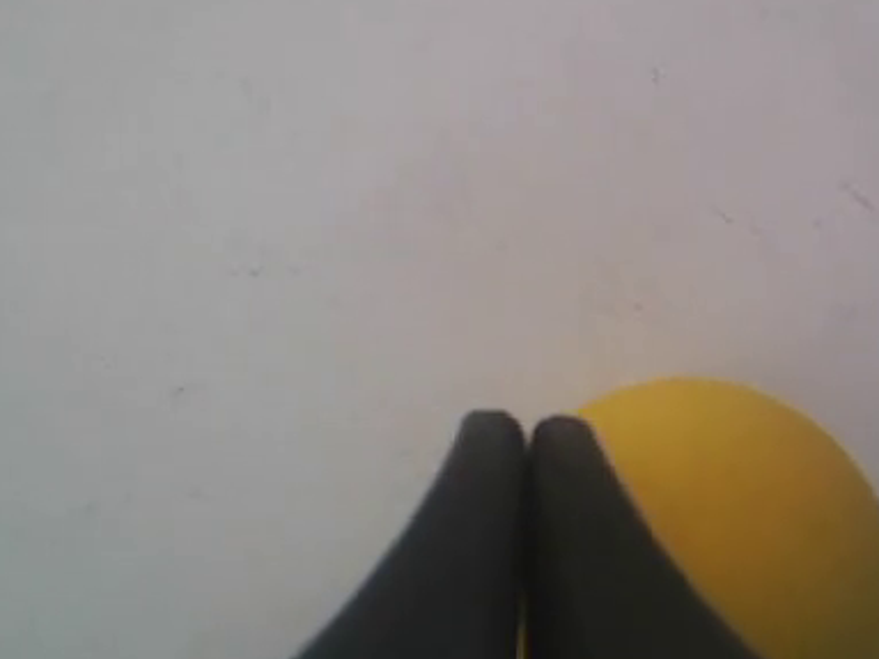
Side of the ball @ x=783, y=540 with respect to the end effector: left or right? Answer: right
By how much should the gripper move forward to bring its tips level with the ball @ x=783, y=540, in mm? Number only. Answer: 22
